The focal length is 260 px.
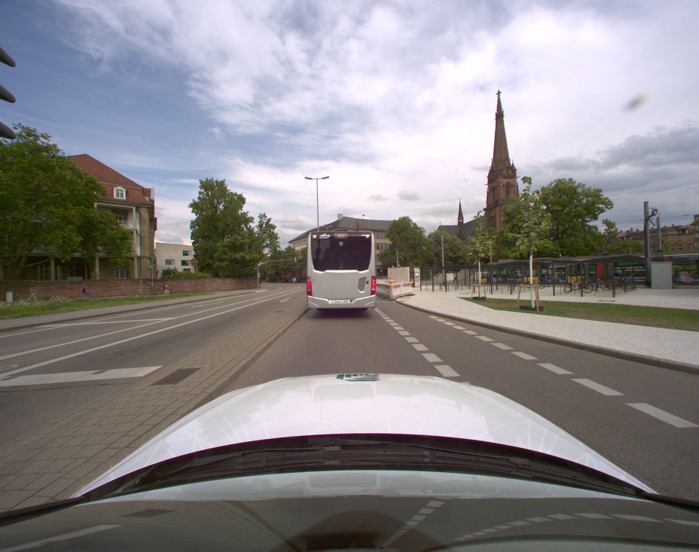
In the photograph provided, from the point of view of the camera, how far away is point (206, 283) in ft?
138

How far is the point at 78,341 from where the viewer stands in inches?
303

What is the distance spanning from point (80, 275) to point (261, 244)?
103 feet

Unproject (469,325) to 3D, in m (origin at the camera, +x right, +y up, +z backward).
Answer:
(3.57, -1.55, -8.09)

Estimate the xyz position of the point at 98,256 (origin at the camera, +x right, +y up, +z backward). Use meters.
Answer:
(-38.94, 2.61, -39.83)

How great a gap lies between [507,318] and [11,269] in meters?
48.6

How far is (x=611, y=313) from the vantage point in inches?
424

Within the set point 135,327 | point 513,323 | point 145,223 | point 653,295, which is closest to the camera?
point 513,323

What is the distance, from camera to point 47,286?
1183 inches

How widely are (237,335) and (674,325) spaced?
1211cm

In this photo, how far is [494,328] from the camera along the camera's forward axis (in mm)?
7494

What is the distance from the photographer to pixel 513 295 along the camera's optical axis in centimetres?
1988

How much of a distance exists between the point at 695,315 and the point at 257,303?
2147cm

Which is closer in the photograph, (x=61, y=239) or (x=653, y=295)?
(x=653, y=295)

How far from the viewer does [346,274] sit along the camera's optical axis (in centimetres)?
926

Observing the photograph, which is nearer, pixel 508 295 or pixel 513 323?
pixel 513 323

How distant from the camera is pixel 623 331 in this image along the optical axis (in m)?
6.53

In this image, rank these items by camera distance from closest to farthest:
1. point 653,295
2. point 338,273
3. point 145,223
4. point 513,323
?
point 513,323 → point 338,273 → point 653,295 → point 145,223

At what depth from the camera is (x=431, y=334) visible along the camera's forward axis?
6754mm

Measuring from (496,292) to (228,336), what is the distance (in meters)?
22.2

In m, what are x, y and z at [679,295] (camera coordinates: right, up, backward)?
(19.05, -1.19, -15.30)

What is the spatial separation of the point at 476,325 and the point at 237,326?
763 cm
